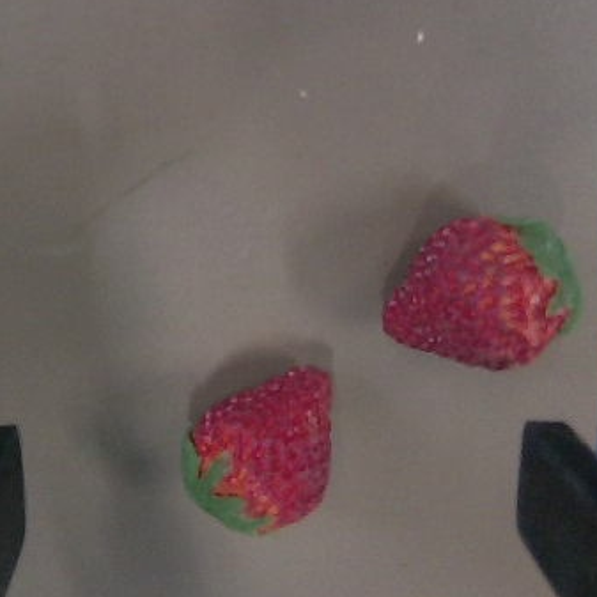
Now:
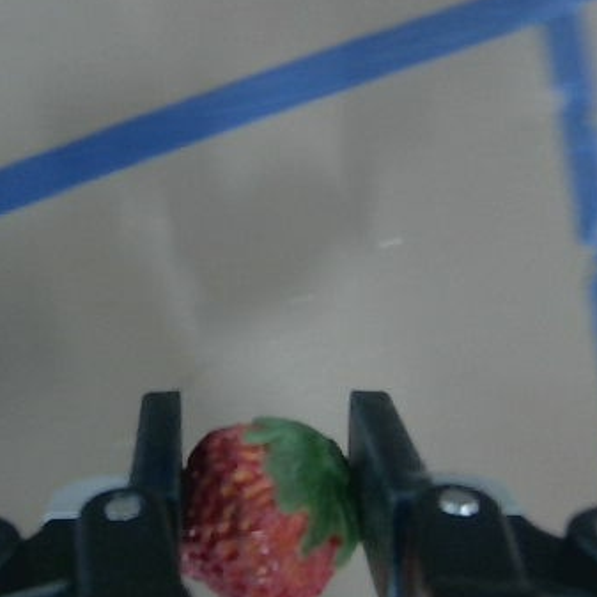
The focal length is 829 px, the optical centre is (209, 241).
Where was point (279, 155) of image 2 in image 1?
out of view
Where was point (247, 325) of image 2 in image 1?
[237, 114]
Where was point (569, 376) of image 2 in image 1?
[587, 240]
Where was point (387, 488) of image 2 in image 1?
on the gripper
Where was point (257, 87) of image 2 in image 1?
out of view
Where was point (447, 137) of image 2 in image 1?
out of view
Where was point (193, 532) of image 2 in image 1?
moved
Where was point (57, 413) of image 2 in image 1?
out of view
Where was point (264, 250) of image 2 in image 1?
[274, 18]
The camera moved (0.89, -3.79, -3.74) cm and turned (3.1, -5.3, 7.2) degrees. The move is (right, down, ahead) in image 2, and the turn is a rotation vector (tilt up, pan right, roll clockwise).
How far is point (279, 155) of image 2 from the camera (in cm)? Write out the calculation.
In image 1: out of view, so can't triangulate
Depth ≈ 18.6 cm
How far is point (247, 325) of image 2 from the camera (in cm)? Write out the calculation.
In image 1: (237, 114)
Lens distortion: small
With the camera's turn undone = (237, 114) rotated by (-3.1, 5.3, -7.2) degrees = (300, 151)
Disparity in y = 151 − 325 = -174 px
Pixels from centre = 151 − 241 = -90 px
Depth = (focal length × move down − pixels from centre × move ahead) / disparity = (829 × (-3.79) − (-90) × (-3.74)) / (-174) = (-3141.91 − 336.6) / (-174) = -3478.51 / (-174) = 20.0 cm
